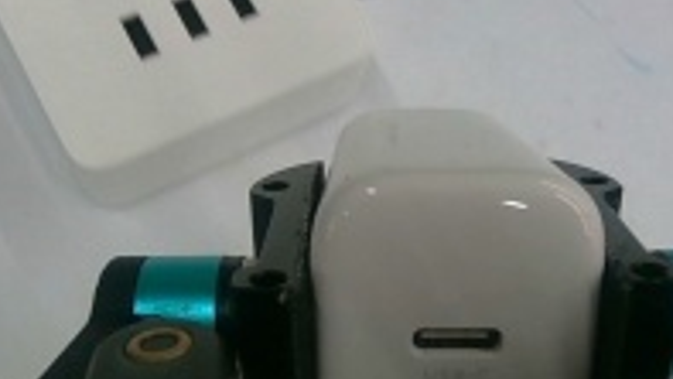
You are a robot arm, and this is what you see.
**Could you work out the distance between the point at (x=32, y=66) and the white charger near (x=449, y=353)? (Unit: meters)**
0.143 m.

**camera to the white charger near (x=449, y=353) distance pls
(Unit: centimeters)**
8.4 cm.

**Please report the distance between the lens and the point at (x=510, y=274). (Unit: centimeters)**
8.2 cm.

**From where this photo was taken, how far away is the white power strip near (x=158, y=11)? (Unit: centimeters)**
19.7 cm.

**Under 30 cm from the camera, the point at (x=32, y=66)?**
Yes.

